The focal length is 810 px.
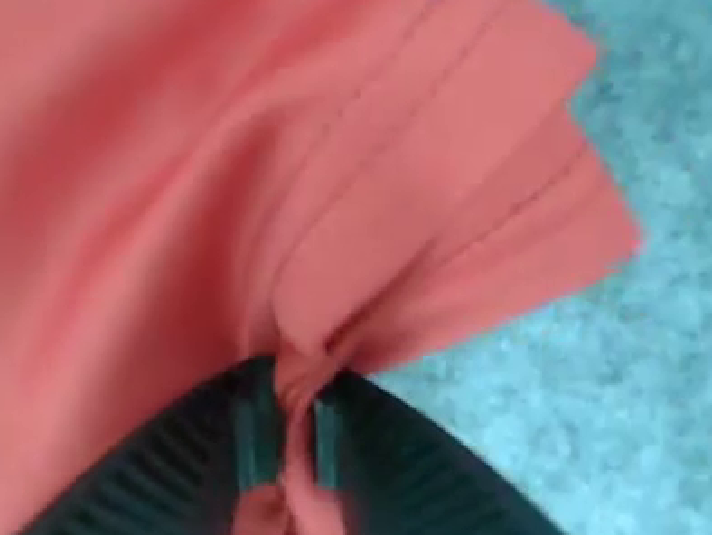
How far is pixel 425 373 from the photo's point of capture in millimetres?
119

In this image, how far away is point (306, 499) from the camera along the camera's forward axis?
125 millimetres

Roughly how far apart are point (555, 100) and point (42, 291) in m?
0.074

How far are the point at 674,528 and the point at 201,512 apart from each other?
0.079 m

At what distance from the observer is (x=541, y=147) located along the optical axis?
0.104m

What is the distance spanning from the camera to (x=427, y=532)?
0.310 feet

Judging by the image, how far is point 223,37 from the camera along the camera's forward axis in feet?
0.329

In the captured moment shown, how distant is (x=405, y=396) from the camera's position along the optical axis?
0.120 metres

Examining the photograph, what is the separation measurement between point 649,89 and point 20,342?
94 mm

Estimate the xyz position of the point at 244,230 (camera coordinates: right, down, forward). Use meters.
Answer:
(-0.015, -0.005, 0.111)

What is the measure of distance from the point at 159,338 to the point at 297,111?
0.128ft

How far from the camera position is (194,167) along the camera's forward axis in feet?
0.345

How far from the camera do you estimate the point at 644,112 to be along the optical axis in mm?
108

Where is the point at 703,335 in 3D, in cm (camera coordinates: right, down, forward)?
(5.0, 1.0, 12.0)

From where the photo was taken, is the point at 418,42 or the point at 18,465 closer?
the point at 418,42

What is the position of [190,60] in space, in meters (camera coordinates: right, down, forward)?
(-0.021, -0.026, 0.101)

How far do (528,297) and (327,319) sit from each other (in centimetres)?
2.8

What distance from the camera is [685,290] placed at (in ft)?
0.385

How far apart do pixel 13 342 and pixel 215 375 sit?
0.029m

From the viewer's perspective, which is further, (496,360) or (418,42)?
(496,360)
